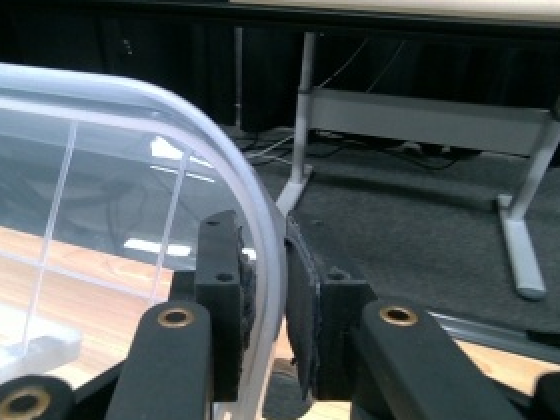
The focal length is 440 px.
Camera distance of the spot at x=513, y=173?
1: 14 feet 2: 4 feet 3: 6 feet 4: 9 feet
3

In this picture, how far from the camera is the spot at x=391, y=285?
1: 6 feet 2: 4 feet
2

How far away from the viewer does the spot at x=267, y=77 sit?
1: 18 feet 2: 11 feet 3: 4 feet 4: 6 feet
4

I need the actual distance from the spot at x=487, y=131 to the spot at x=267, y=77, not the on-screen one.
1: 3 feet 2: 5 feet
1

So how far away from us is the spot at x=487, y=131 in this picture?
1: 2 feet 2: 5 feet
2

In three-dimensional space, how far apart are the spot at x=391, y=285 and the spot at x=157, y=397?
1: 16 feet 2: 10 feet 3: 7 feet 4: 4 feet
4

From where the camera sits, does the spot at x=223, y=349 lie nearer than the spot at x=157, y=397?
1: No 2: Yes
1

